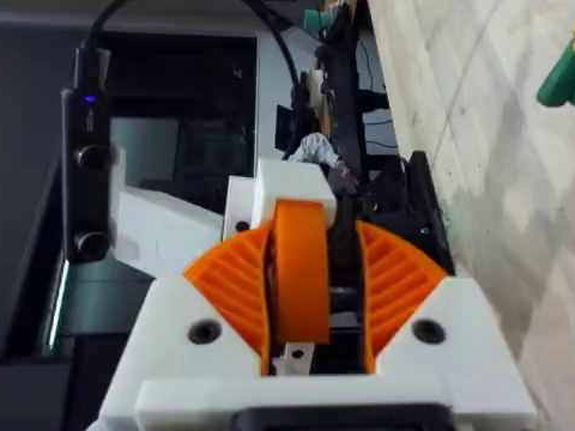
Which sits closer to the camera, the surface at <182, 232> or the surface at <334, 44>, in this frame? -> The surface at <182, 232>
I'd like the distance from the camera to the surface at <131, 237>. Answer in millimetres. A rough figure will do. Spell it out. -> Three hundred thirty-four millimetres
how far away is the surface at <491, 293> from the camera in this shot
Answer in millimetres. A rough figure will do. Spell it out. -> Three hundred twenty-seven millimetres
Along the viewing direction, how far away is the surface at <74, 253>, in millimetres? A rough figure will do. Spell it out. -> Three hundred six millimetres
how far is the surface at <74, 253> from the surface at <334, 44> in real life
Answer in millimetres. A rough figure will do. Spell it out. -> Eight hundred forty-six millimetres
